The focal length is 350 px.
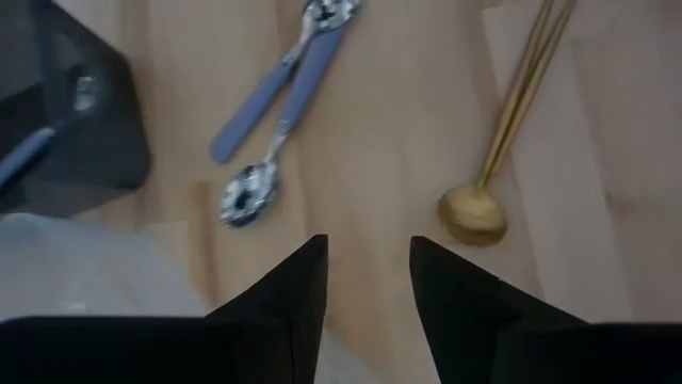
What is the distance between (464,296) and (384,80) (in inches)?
7.69

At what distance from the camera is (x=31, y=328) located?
35 millimetres

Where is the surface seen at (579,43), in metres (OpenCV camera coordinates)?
(0.149, -0.096, 0.216)

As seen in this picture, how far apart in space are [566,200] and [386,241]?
0.369 ft

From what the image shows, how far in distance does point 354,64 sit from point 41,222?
280mm

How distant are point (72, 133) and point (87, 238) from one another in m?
0.113

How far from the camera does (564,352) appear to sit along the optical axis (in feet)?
0.145

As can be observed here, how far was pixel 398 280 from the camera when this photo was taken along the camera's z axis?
0.223m

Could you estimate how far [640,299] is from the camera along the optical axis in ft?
0.642

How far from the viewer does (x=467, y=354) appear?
0.229 feet

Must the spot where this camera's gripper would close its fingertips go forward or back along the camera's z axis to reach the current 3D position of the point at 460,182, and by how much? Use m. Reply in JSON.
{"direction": "forward", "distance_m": 0.112}

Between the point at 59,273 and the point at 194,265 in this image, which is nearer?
the point at 194,265

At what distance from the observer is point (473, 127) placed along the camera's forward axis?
0.732ft

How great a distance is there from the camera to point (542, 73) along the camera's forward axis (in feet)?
0.710

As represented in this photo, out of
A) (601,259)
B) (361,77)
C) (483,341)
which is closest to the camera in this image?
(483,341)

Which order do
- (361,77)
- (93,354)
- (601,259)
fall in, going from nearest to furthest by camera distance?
(93,354)
(601,259)
(361,77)

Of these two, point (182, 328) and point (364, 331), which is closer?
point (182, 328)

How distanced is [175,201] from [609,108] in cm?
30.0

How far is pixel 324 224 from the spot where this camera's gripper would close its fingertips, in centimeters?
12.8

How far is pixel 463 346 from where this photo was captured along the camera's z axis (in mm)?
71

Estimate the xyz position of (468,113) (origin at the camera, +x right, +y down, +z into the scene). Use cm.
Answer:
(8.1, -5.3, 22.5)

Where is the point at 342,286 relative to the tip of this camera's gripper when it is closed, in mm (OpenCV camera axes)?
(-11, 41, 120)

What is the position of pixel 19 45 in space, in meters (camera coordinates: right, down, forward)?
(-0.247, -0.114, 0.261)

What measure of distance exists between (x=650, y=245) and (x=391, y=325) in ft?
0.519

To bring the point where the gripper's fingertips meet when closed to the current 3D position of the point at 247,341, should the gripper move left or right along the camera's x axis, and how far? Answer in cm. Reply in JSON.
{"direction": "left", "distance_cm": 2.1}

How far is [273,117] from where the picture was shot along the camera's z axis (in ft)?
0.825
